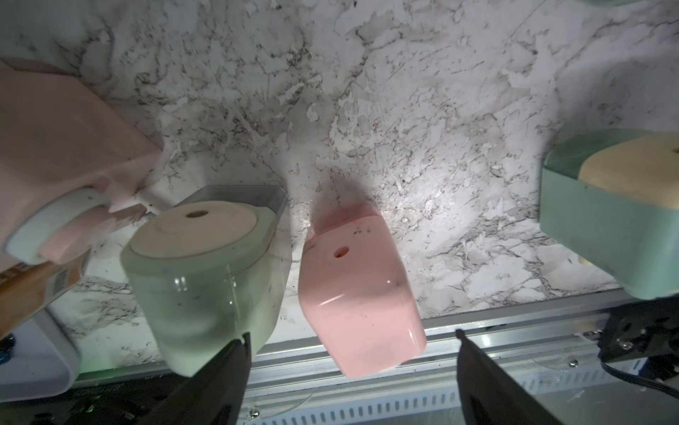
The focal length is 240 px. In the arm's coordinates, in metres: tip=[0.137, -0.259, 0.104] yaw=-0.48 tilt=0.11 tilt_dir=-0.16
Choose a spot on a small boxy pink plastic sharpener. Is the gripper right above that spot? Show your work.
Small boxy pink plastic sharpener: at (356, 279)
Where the gripper would land: (343, 318)
Gap right in the picture ≈ 0.005 m
Gap up in the picture ≈ 0.020 m
Picture right, in the arm's axes = (cos(yaw), sin(yaw)) = (cos(-0.48), sin(-0.48)) = (0.887, -0.462)
Picture up, in the arm's axes = (-sin(yaw), cos(yaw)) = (0.462, 0.887)
Move = gap right × picture right + gap up × picture up = 0.005 × (0.887, -0.462) + 0.020 × (0.462, 0.887) = (0.014, 0.015) m
New position = tip + move = (0.137, -0.259) + (0.014, 0.015) = (0.151, -0.244) m
Length of the move = √(0.014² + 0.015²) = 0.021 m
Lined up (within 0.02 m)? 0.021 ≥ 0.02, so no
